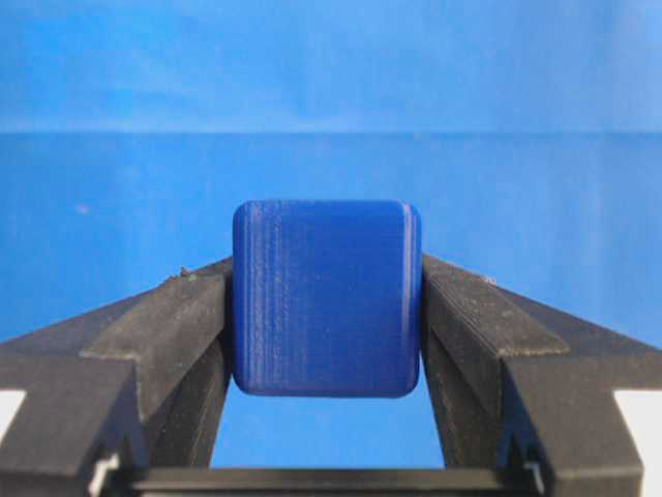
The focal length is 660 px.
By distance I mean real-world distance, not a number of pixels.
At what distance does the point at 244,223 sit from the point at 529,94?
0.733 feet

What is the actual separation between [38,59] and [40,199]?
66 mm

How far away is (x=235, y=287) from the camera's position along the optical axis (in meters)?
0.132

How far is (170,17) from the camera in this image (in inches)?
12.12

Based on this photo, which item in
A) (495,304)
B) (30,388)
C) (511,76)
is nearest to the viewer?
(30,388)

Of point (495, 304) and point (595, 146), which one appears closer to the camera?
point (495, 304)

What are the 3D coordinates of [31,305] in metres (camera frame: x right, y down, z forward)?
(-0.144, 0.031, 0.327)

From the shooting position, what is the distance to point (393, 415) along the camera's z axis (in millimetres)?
334

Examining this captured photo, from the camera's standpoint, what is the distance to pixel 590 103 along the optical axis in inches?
12.25

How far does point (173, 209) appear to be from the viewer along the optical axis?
321 millimetres

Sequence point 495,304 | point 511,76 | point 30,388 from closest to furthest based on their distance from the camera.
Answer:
point 30,388
point 495,304
point 511,76

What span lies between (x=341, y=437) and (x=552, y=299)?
0.415ft

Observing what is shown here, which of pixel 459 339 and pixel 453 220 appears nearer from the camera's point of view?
pixel 459 339

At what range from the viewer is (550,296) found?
1.068 ft

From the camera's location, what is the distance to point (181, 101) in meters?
0.313

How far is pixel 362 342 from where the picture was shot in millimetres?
130

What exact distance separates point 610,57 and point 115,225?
25.0 cm

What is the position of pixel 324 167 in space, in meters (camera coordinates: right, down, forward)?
(0.002, -0.037, 0.317)

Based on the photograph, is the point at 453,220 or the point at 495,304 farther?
the point at 453,220

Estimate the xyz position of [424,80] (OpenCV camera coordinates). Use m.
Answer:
(0.049, -0.077, 0.311)

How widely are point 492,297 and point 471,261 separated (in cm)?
20.8

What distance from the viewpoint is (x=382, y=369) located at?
130 millimetres

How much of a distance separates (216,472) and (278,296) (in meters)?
0.055
